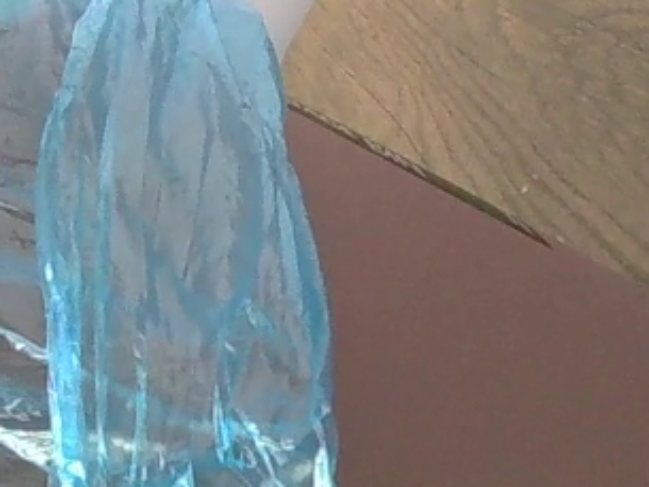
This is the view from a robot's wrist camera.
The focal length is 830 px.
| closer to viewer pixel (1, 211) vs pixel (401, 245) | Pixel (1, 211). |
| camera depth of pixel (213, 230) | 5.2 inches. |
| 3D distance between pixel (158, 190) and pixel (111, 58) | 1.0 inches. |
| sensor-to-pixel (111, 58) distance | 5.5 inches. |
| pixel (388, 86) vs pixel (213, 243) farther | Pixel (388, 86). |
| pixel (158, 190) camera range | 5.2 inches. |
